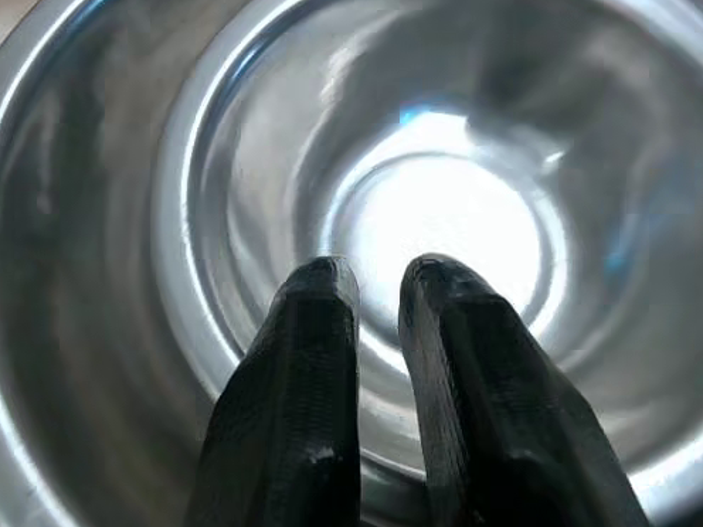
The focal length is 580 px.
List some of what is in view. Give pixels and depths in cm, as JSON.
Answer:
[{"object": "steel bowl", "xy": [445, 200], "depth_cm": 15.3}]

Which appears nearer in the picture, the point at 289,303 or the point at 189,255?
the point at 289,303

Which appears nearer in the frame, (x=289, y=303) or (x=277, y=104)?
(x=289, y=303)

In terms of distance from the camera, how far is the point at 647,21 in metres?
0.13

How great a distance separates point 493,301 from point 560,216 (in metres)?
0.08

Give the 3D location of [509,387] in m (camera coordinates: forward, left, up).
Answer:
(0.064, -0.017, -0.014)

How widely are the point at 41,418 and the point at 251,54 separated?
84 mm

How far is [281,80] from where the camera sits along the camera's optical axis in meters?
0.13

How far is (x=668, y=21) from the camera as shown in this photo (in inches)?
4.95

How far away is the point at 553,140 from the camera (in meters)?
0.15

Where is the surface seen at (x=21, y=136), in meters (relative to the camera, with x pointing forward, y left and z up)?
(0.106, 0.063, 0.024)

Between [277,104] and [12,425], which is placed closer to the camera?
[12,425]

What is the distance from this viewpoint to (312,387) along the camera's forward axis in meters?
0.06

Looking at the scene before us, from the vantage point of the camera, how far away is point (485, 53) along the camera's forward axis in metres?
0.14

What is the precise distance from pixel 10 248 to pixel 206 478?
0.224 feet

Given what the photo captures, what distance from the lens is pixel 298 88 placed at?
13.2cm

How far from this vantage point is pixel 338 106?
0.14 meters

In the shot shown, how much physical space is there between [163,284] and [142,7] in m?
0.06
